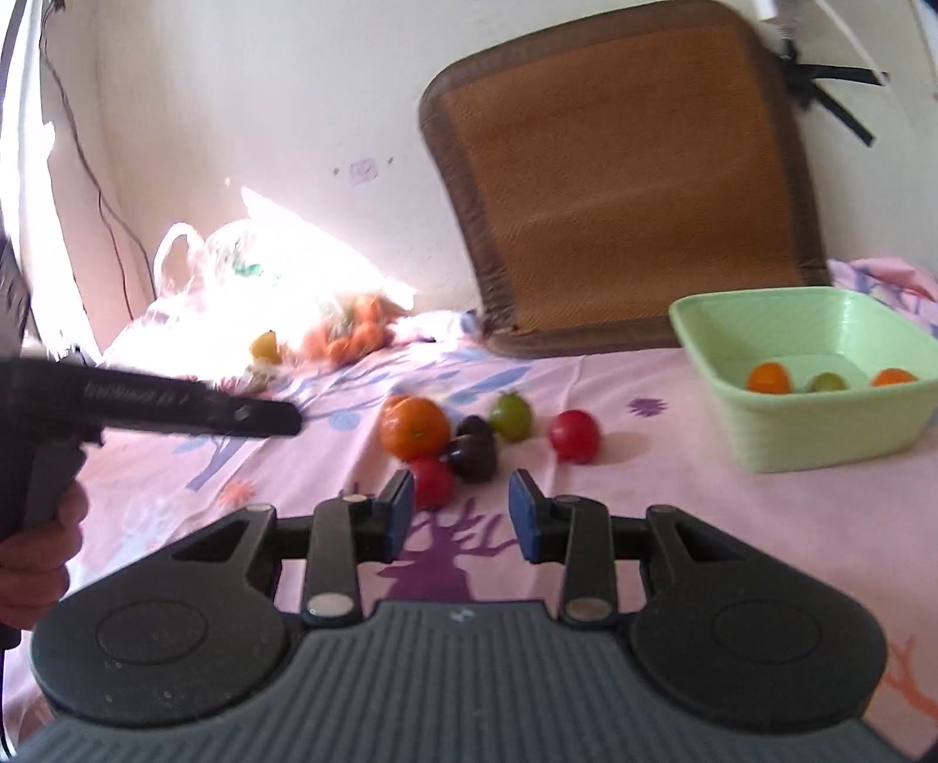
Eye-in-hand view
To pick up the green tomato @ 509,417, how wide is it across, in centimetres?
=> Around 2.7 cm across.
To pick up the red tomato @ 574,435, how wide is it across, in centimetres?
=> Around 2.9 cm across.
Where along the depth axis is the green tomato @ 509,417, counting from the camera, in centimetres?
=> Somewhere near 26.7 cm.
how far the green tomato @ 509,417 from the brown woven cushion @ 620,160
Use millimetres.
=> Around 287 mm.
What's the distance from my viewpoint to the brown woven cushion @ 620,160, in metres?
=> It's roughly 0.370 m from the lens.
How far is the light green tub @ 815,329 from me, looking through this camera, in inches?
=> Looks like 10.2 in.
